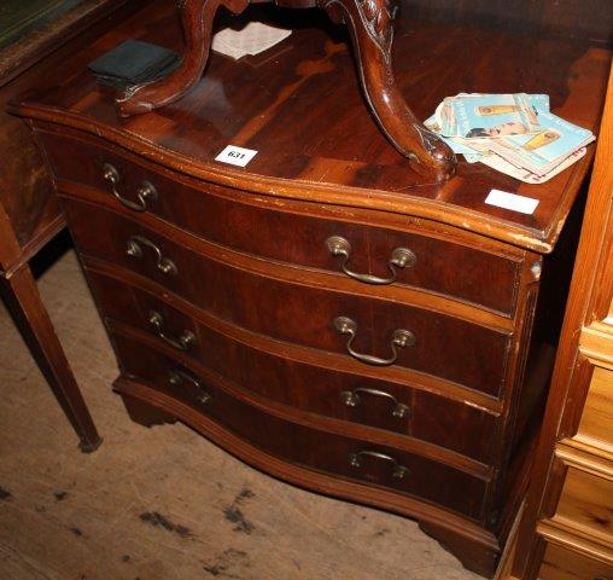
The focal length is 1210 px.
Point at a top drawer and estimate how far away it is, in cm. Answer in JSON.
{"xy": [293, 227], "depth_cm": 158.4}
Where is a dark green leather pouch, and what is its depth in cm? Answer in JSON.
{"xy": [134, 63], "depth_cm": 172.7}
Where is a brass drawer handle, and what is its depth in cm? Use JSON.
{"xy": [393, 262], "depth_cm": 153.7}
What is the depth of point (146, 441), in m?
2.205
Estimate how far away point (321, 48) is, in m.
1.758
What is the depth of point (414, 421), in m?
1.754
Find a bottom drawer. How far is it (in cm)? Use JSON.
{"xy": [305, 439], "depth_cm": 189.3}
